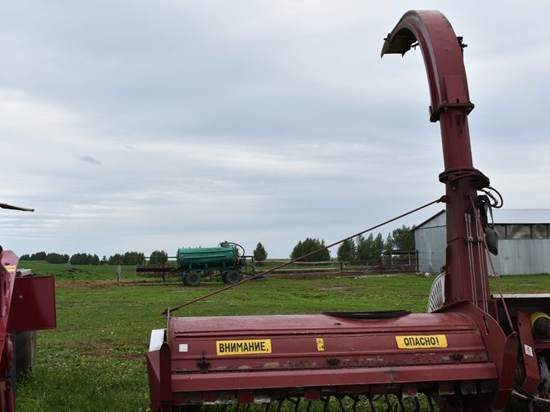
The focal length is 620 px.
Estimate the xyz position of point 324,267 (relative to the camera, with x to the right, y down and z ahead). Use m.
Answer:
(3.61, 4.51, 45.49)

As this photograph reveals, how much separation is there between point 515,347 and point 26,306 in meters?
3.49

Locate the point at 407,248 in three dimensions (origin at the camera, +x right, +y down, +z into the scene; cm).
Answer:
(1226, 399, 5781)

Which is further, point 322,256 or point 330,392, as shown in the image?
point 322,256

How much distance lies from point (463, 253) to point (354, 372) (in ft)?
5.29

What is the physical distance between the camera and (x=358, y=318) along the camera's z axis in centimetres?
490

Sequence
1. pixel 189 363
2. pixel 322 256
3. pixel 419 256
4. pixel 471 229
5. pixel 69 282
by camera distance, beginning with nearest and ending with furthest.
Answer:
pixel 189 363, pixel 471 229, pixel 69 282, pixel 419 256, pixel 322 256

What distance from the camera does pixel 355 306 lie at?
1638 centimetres

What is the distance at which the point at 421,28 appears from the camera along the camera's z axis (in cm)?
592

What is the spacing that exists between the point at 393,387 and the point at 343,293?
735 inches

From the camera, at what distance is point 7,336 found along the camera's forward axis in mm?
4153

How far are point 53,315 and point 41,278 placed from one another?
299 mm

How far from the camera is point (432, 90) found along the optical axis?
571 centimetres

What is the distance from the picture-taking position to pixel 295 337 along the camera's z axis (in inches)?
177

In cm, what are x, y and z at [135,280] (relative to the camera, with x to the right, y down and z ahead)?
(-790, 424, 3533)

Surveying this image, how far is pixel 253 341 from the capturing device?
14.6 ft

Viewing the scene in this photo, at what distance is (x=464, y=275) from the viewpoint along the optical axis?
17.2ft

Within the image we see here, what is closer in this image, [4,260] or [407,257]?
[4,260]

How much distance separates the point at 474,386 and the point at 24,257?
211ft

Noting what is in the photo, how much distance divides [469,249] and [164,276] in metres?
30.2

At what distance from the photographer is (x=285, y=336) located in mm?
4504

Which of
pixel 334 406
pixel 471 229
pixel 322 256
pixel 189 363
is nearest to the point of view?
pixel 189 363
